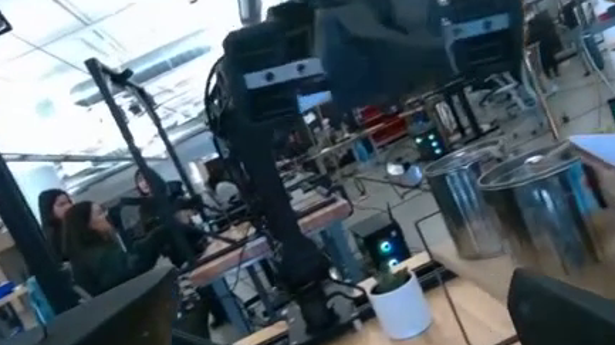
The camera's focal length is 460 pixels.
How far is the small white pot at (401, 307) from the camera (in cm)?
65.3
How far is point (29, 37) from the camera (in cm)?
419.7
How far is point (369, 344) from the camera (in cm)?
68.9
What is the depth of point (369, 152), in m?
5.316
